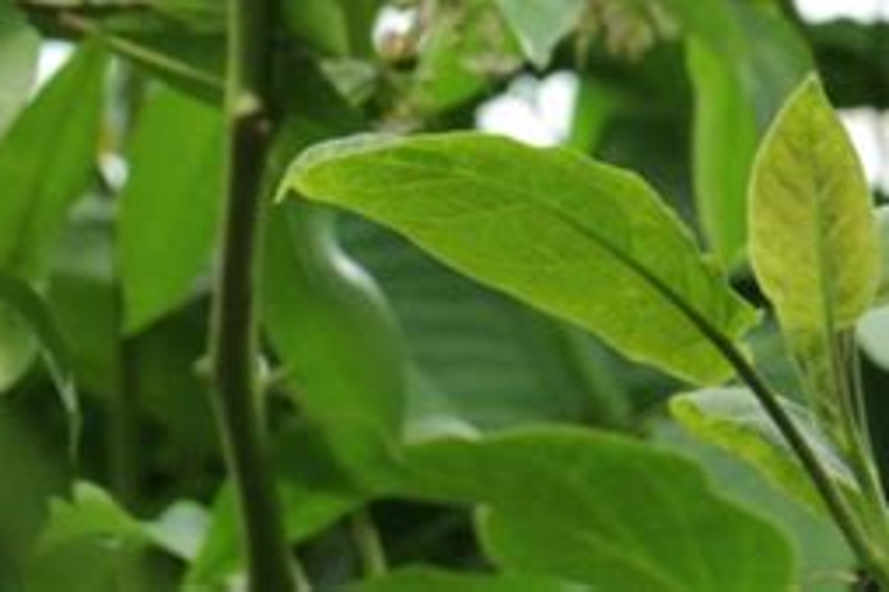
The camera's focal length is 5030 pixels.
[INFO] length of the green leaf at [544, 236]: 3.6in
